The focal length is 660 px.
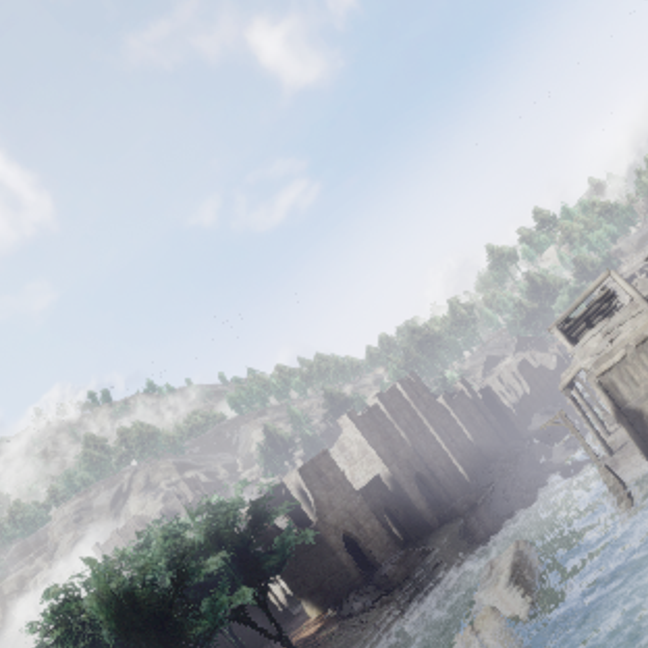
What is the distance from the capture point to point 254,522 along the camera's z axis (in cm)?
4469

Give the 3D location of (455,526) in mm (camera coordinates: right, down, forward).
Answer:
(11329, 17186, 54049)

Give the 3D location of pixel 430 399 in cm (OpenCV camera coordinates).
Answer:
(1146, 808, 6762)

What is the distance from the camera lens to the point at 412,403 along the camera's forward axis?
64.8 m

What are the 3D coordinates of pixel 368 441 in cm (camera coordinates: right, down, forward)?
(425, 1043, 5751)

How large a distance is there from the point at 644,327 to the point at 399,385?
33779 mm

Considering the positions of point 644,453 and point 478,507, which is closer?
point 644,453

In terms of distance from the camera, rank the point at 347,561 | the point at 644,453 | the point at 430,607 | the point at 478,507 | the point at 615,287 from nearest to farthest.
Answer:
the point at 644,453
the point at 430,607
the point at 347,561
the point at 478,507
the point at 615,287

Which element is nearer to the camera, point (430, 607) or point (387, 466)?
point (430, 607)

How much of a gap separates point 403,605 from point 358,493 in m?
12.3

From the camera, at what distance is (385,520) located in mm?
54667

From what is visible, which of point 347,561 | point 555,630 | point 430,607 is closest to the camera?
point 555,630

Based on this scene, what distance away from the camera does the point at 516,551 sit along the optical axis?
107 ft

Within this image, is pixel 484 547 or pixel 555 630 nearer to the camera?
pixel 555 630

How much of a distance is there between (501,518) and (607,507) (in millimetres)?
18202

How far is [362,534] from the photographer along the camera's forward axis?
5060 centimetres

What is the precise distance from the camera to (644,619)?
19831 millimetres

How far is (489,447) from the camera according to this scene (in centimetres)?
6910

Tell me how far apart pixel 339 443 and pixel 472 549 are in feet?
56.8

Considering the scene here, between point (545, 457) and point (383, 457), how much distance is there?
52.8 ft

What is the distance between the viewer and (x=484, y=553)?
4292 cm

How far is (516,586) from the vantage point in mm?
29948

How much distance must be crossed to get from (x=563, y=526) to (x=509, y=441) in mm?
35577
